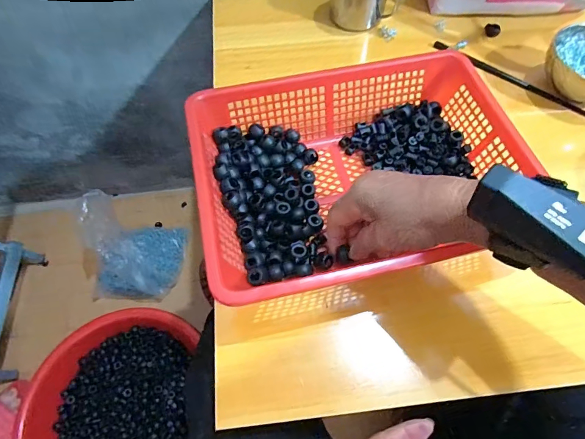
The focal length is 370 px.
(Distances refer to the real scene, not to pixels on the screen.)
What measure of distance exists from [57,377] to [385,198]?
0.725 metres

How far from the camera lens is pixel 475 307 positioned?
340 millimetres

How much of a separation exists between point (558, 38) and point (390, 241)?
0.385 meters

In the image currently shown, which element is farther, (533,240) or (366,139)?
(366,139)

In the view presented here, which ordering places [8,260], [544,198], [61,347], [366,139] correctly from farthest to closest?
[8,260], [61,347], [366,139], [544,198]

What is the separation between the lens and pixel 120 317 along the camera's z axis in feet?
2.456

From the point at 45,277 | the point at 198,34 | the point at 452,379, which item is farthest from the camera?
the point at 45,277

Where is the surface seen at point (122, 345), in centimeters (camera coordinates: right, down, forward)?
(-33.7, 25.0, 73.3)

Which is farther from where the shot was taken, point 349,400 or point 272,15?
point 272,15

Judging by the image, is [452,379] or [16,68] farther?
[16,68]

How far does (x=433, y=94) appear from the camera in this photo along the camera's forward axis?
42.0cm

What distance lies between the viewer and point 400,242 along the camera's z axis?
0.285 meters

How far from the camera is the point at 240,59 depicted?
1.665 ft

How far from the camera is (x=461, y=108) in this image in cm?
39.5

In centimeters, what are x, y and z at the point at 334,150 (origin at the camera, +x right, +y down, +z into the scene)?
(4.8, -8.0, 42.5)

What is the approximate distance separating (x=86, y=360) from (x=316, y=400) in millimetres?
604

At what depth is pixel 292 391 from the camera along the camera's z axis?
31.1 centimetres

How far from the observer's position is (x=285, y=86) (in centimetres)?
38.7

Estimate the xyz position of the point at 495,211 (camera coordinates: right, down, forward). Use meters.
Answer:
(0.115, -0.004, 0.210)

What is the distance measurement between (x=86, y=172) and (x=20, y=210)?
0.654 feet

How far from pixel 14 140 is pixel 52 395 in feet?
1.766

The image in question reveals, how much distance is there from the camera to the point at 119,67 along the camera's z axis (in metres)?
0.668

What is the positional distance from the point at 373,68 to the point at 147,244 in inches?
26.23
